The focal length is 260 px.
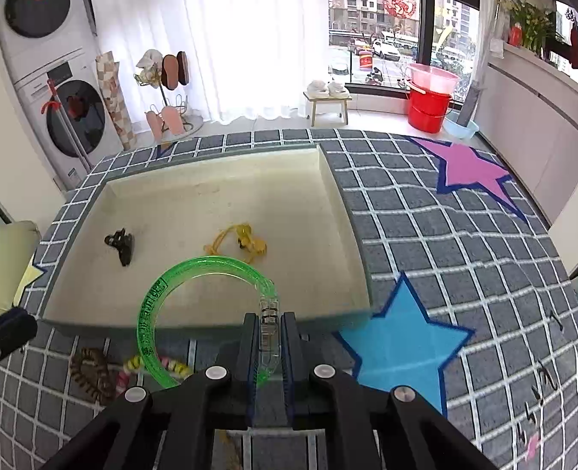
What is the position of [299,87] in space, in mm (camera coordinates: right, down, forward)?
(91, -1000, 1591)

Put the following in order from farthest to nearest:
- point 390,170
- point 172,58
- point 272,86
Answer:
point 272,86 → point 172,58 → point 390,170

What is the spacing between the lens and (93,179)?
0.36 m

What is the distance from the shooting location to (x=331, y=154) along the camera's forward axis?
0.34 m

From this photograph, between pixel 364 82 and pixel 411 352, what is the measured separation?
1992 millimetres

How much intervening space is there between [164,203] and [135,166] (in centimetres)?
14.7

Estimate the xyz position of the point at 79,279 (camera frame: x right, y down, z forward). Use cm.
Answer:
(-22.6, 4.4, 21.5)

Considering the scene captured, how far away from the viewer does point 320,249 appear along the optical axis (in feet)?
0.78

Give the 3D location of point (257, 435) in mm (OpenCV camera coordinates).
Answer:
(-18, 131, 136)

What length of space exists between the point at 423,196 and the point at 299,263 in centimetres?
17.7

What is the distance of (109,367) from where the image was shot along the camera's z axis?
0.16 meters

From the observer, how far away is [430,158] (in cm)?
34.3

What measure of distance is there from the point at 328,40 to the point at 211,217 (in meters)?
1.64

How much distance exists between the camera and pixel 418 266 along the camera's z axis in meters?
0.22

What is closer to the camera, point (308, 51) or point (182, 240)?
point (182, 240)

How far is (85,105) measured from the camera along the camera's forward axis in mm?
1109

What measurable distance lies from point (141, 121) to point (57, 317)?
2004 mm

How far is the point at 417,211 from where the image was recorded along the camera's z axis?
0.27 metres

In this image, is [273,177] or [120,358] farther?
[273,177]

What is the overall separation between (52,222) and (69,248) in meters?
0.15

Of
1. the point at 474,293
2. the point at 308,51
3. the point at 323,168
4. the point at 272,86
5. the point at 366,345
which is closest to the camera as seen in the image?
the point at 366,345

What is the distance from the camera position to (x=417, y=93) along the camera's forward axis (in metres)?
1.43

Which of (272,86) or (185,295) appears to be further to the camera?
(272,86)
